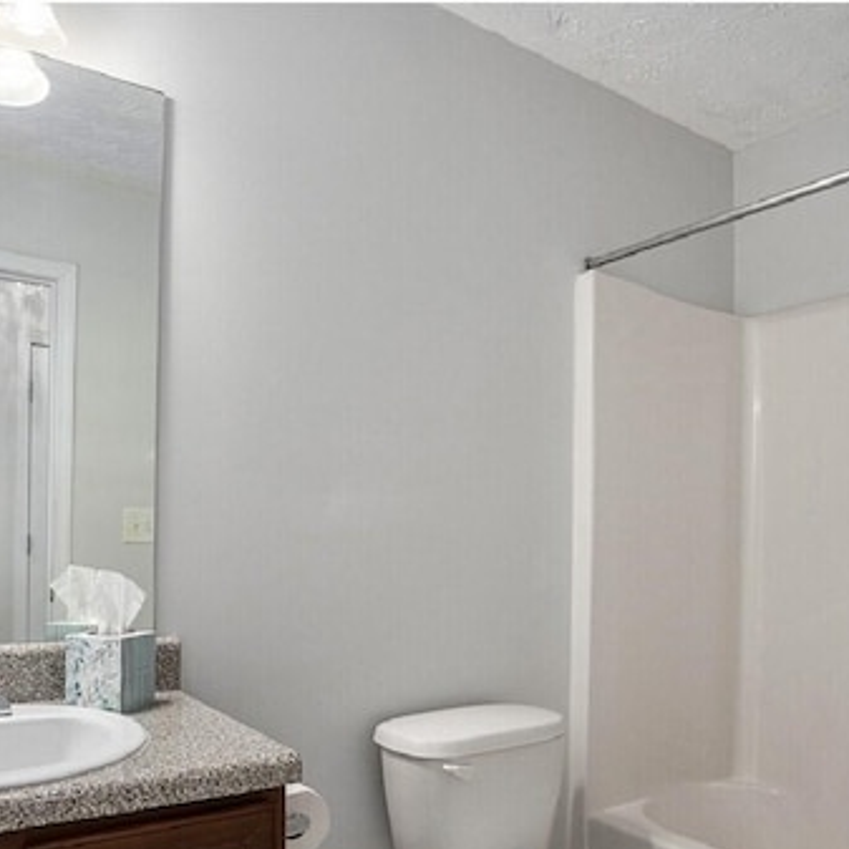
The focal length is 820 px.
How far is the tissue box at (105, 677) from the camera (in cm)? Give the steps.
Endpoints: (64, 671), (156, 671)
Physical size ≈ 16.3 cm
Size in the image = 156 − 64 = 92 px
Depth = focal length × physical size ÷ size in the image = 820 × 16.3 ÷ 92 = 145.3 cm
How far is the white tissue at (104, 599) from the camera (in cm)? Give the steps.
Endpoints: (50, 583), (140, 613)
Physical size ≈ 17.6 cm
Size in the image = √((140 − 50)² + (613 − 583)²) = 95 px
Depth = focal length × physical size ÷ size in the image = 820 × 17.6 ÷ 95 = 151.9 cm
